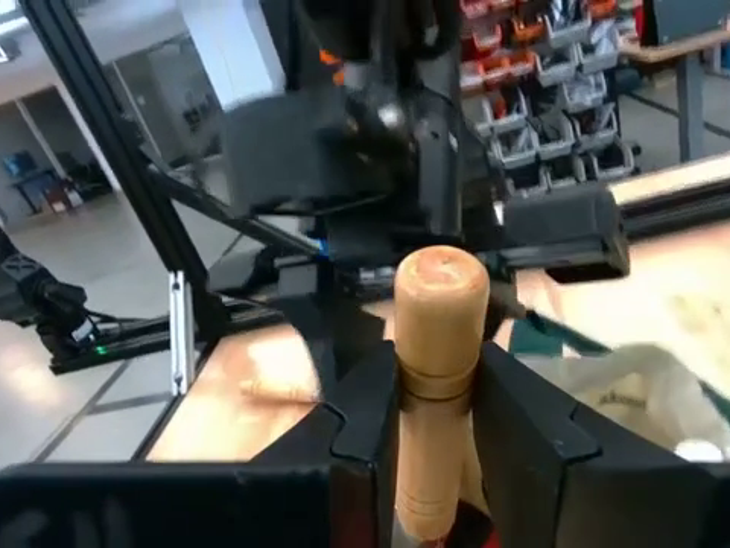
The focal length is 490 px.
farther object (point (146, 522) | point (152, 219)): point (152, 219)
camera depth of point (161, 434): 51.4cm
point-to-point distance point (190, 448)–point (52, 168): 534.8cm
depth to point (44, 451): 226.9cm
larger camera distance point (41, 171) or point (190, 448): point (41, 171)
